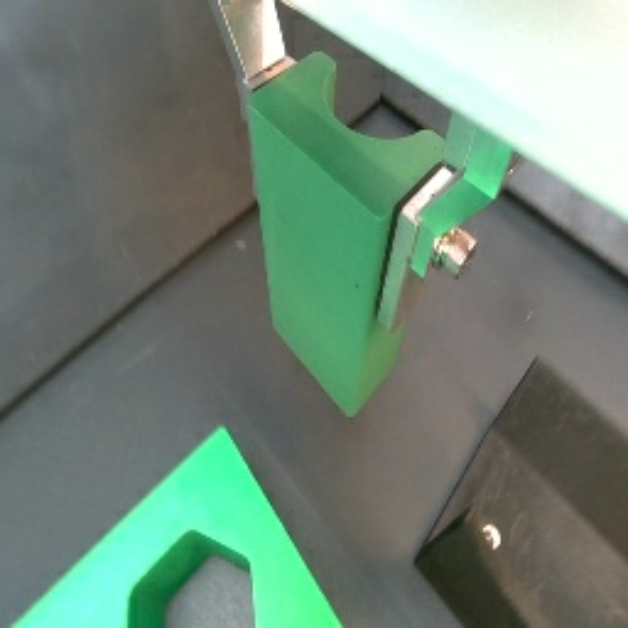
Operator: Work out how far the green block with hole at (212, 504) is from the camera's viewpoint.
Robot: Approximately 16.3 cm
